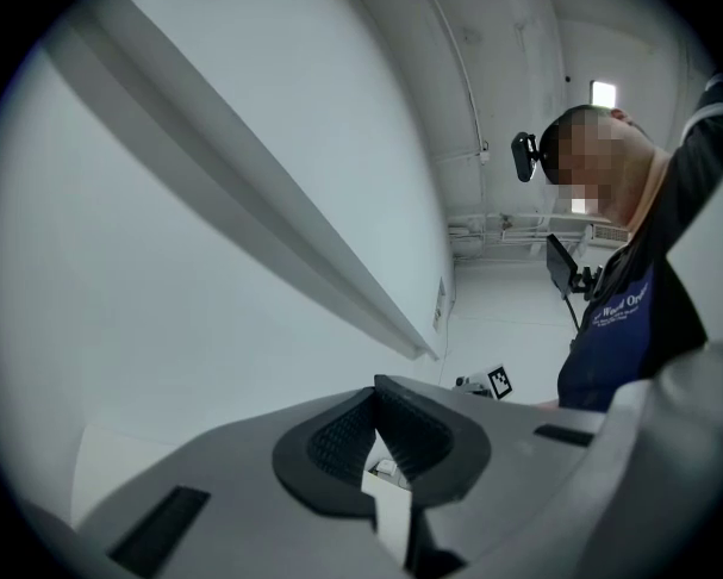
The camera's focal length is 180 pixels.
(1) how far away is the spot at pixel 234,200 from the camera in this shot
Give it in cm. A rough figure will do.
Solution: 41 centimeters
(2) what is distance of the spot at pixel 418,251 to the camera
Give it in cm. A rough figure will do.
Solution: 116 centimeters
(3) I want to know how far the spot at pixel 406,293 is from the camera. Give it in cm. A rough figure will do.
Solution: 100 centimeters
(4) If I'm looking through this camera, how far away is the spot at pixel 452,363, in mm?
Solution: 2147 millimeters
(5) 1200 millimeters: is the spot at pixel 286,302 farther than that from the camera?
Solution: no
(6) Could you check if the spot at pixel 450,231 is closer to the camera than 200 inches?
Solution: yes
